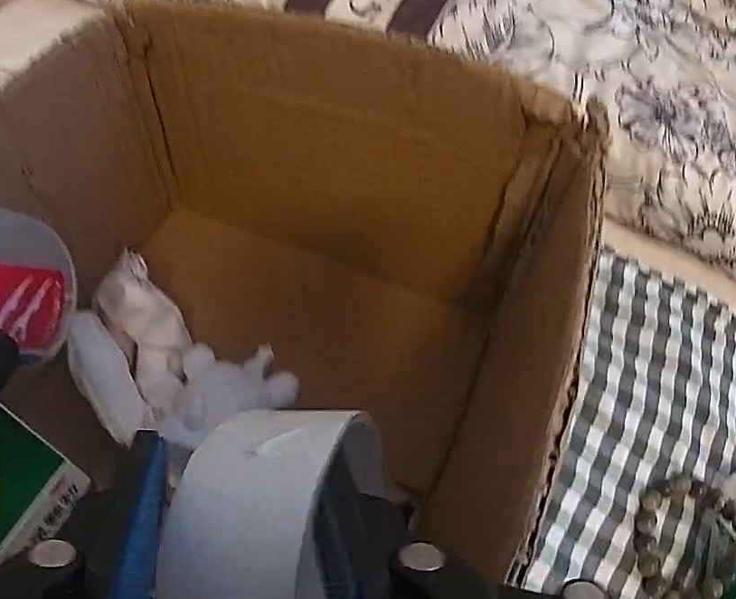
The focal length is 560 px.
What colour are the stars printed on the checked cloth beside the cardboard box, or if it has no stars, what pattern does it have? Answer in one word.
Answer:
Checked
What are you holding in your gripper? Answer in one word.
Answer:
Roll
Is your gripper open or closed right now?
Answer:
Closed around an object
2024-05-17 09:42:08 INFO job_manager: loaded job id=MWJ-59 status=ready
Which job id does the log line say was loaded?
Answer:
The log line says job MWJ-59 was loaded.
For this photo, is the surface at (263, 54) or the white tape roll at (264, 556) closer to the camera?
Answer:
The white tape roll at (264, 556)
